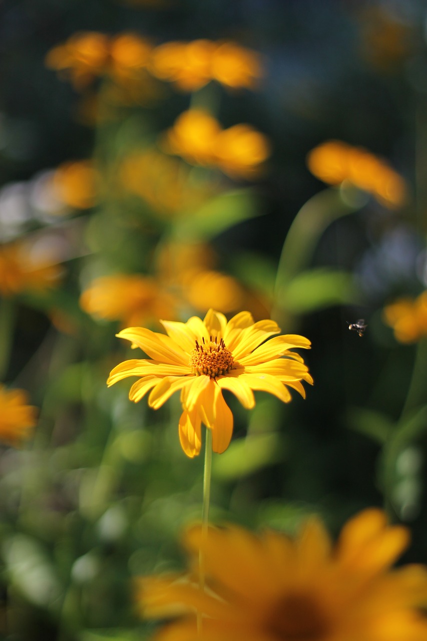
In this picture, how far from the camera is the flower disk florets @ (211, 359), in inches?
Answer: around 12.1 in
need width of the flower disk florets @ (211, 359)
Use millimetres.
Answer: around 16 mm
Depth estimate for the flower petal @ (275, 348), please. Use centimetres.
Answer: around 29.7 cm
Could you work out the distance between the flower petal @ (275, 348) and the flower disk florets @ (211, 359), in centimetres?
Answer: around 2.4 cm
